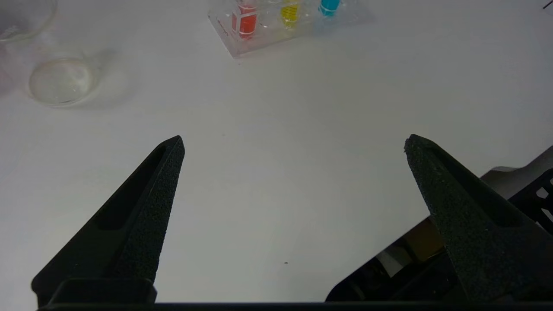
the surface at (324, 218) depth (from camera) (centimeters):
32.9
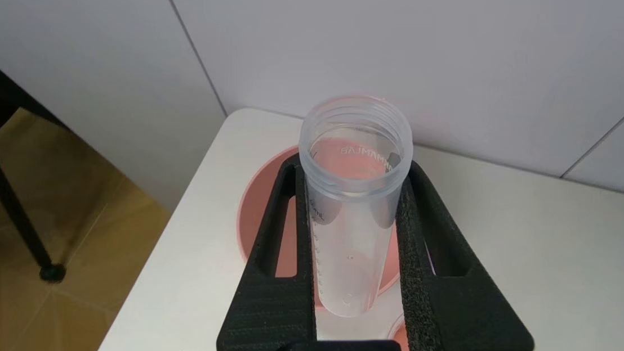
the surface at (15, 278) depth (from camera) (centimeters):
126.5
